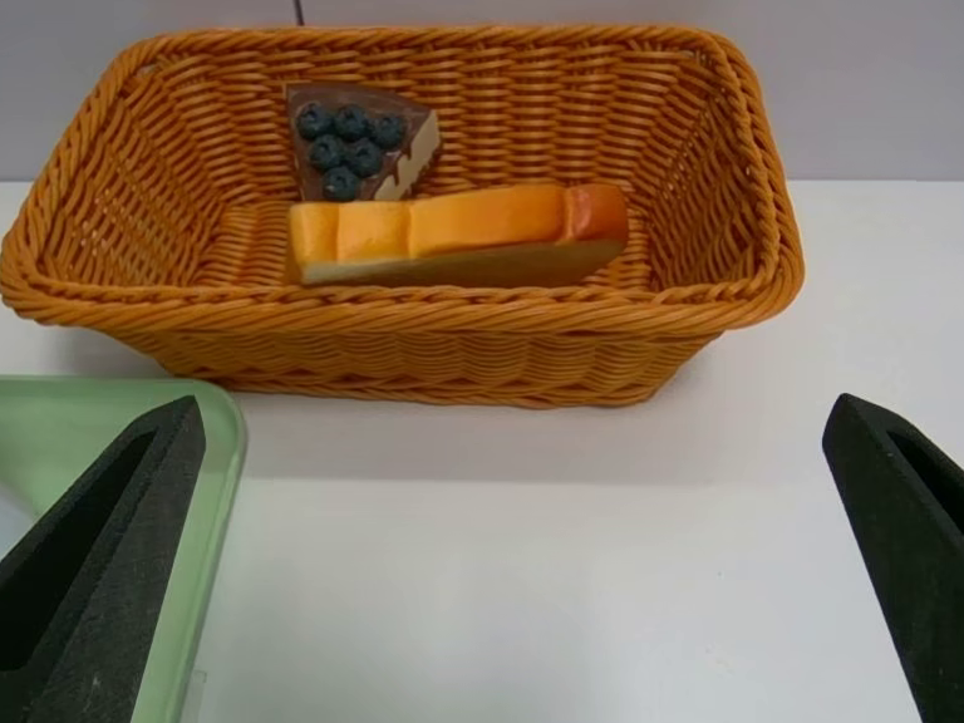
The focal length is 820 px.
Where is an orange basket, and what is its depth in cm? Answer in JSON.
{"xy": [141, 259], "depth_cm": 37.5}
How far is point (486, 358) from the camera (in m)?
0.318
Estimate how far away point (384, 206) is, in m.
0.273
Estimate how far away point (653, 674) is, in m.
0.288
